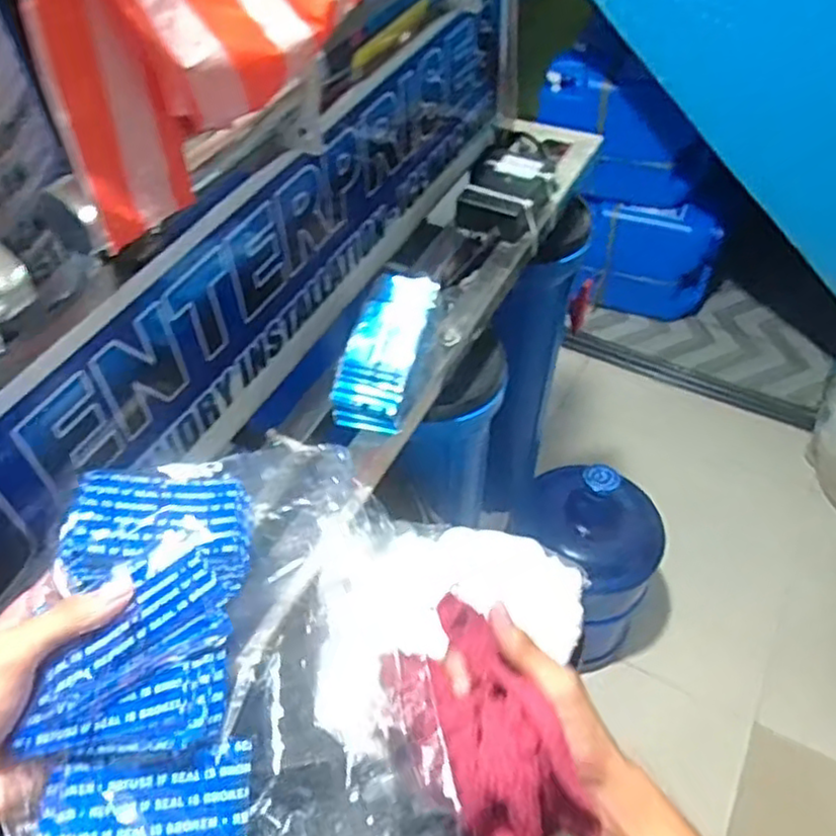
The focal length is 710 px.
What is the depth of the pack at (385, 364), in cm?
53.4
